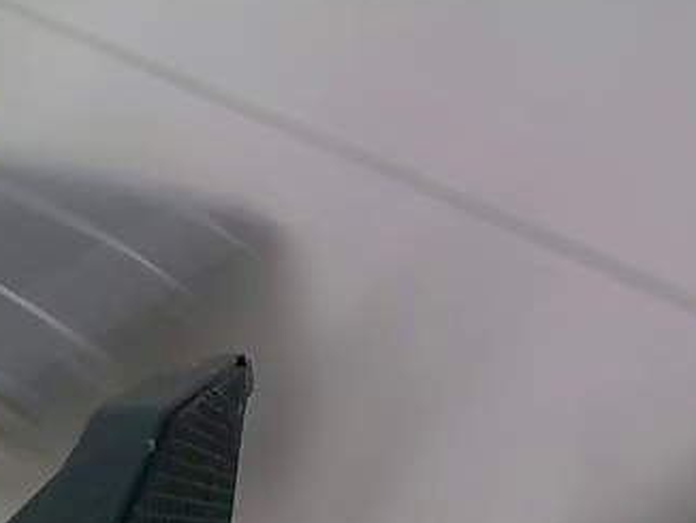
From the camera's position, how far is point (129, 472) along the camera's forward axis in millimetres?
69

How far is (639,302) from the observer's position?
0.762 feet

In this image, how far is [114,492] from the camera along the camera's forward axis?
67mm

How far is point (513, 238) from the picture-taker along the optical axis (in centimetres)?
25.6

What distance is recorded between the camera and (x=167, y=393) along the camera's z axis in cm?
8.2

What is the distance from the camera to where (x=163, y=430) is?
74mm

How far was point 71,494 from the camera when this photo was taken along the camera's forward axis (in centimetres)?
6.7

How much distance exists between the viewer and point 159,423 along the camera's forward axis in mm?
75
